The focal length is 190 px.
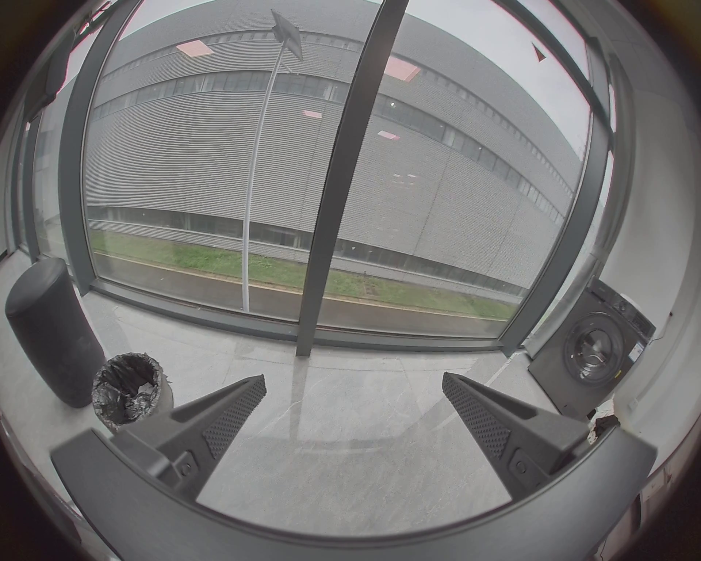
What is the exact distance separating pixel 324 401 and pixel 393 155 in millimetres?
929

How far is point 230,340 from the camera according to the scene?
75.5cm

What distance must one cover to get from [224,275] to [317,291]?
0.453 m

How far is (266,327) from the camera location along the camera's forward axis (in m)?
0.830

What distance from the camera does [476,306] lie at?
3.267 ft

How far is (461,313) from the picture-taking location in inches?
39.64

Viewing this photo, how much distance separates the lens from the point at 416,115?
0.504 meters

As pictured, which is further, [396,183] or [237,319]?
[237,319]

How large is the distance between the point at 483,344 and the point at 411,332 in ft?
1.981

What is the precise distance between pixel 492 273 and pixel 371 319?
0.711 metres

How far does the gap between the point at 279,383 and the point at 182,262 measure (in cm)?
67.8

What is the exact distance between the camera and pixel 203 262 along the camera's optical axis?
698 mm

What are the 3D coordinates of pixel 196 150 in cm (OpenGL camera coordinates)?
(-56.0, 47.8, -48.8)

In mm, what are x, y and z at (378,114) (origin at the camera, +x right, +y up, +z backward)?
(93, 550, -500)

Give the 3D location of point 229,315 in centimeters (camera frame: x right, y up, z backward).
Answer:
(-58.2, -16.6, -82.1)

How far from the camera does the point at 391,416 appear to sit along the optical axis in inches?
25.35

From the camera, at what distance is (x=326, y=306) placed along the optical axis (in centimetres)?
87.5

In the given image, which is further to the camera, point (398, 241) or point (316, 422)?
point (398, 241)

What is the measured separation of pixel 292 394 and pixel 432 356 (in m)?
0.770

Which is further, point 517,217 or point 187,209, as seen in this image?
point 517,217

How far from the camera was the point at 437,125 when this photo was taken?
52.1 centimetres
